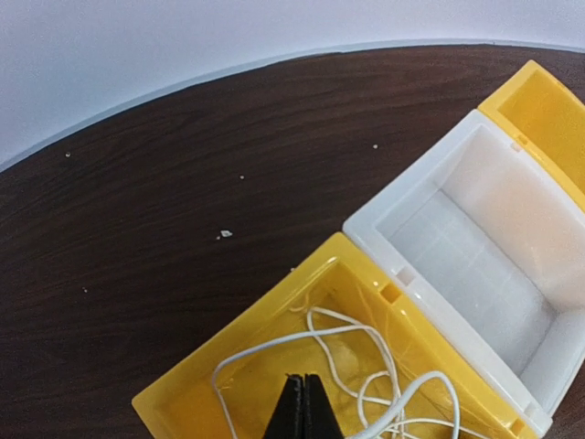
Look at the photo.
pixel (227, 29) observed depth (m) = 0.27
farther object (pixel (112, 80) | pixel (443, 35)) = pixel (443, 35)
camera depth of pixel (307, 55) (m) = 0.30
